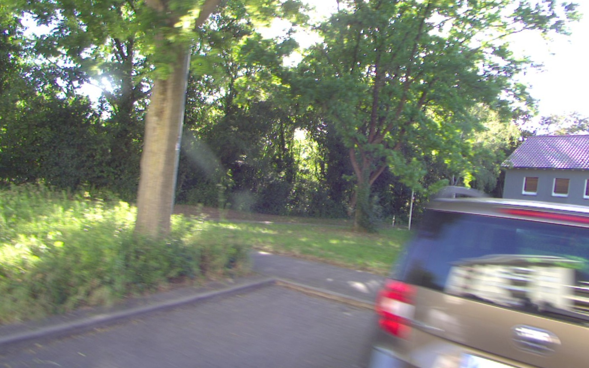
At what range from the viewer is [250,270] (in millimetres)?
6902

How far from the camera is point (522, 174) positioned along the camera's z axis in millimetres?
34997

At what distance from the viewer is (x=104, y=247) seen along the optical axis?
4.73 metres

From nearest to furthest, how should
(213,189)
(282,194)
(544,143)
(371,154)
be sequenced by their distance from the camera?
(371,154)
(213,189)
(282,194)
(544,143)

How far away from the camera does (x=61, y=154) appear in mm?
17441

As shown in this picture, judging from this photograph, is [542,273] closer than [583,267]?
No

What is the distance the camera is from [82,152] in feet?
57.8

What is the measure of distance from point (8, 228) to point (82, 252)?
2.10 m

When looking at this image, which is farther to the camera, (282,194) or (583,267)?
(282,194)

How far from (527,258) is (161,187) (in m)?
5.40

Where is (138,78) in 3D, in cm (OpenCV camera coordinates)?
(-212, -138, 582)

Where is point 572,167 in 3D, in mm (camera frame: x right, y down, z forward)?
(20916, -1132, 31950)

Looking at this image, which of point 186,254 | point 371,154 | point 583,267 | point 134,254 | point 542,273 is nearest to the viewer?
point 583,267

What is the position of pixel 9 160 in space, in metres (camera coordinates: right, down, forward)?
(-10.40, -0.82, 15.43)

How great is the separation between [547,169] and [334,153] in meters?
17.2

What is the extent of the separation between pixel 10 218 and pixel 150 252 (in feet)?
11.2

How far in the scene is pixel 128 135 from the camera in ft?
64.0

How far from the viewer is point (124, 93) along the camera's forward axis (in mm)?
20728

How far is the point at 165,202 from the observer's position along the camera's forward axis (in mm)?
6484

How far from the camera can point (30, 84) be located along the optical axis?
585 inches

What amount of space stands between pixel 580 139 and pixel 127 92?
3572 centimetres

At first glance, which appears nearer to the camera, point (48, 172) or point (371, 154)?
point (48, 172)

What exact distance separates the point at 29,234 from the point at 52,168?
40.1 ft
